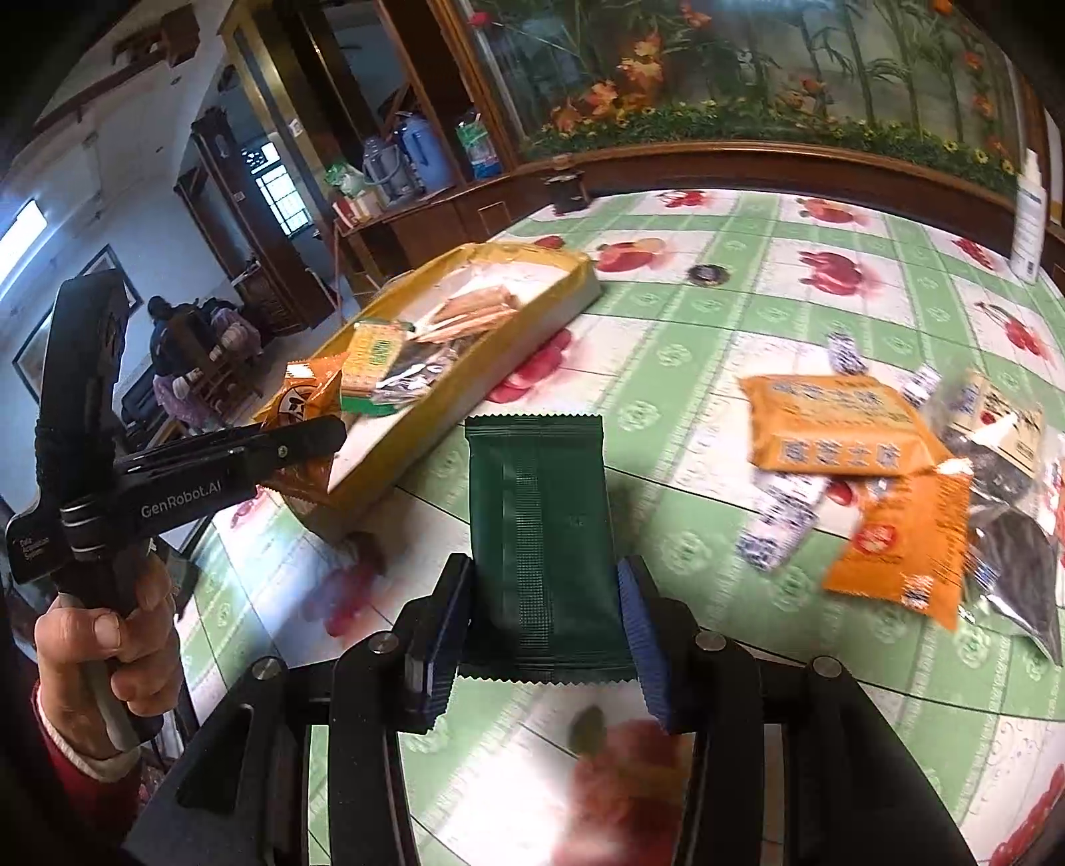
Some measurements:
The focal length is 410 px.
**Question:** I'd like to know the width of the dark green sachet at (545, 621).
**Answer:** About 4.2 centimetres.

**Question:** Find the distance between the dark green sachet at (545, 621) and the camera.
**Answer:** About 11.1 centimetres.

